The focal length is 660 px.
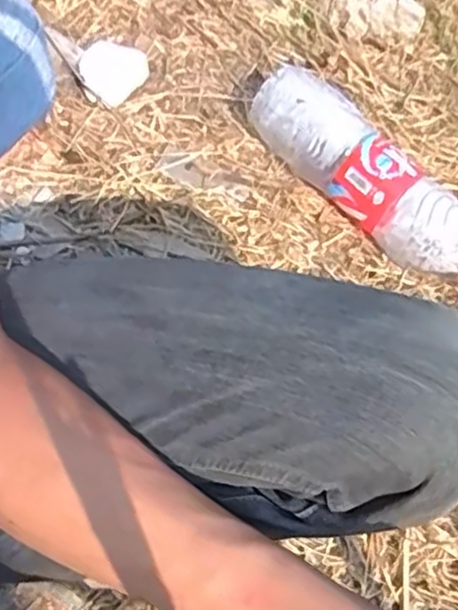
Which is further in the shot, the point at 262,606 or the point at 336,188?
the point at 336,188

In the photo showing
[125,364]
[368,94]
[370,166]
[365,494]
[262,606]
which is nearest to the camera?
[262,606]

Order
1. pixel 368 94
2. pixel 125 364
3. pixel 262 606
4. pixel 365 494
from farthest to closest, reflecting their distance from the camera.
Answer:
1. pixel 368 94
2. pixel 125 364
3. pixel 365 494
4. pixel 262 606

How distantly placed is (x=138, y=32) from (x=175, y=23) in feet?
0.163

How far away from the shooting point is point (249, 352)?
0.317 m

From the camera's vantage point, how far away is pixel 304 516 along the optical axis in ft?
1.037

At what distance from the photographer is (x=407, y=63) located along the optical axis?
0.955m

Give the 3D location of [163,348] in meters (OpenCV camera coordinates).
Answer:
(-0.033, 0.023, 0.336)

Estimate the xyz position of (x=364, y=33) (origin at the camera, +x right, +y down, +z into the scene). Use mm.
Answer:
(173, -338, 951)

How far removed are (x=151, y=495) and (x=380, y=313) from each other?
0.441 feet

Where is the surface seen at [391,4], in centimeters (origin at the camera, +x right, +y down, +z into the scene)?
(21.1, -37.9, 97.4)

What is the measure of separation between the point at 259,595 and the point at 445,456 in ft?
0.325

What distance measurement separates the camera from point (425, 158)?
2.802 feet

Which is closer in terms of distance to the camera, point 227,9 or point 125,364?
point 125,364

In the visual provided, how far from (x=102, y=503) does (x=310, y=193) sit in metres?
0.569

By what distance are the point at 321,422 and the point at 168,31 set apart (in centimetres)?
73.5

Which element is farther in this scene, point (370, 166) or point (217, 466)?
point (370, 166)

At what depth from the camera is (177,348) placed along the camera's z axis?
333 millimetres

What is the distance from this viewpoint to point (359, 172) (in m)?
0.743

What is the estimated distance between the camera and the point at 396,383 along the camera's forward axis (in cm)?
28.8

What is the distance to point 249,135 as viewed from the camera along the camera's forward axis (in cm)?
81.7

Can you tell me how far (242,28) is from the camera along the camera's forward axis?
92.4cm

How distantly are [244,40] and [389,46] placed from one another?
0.639 feet
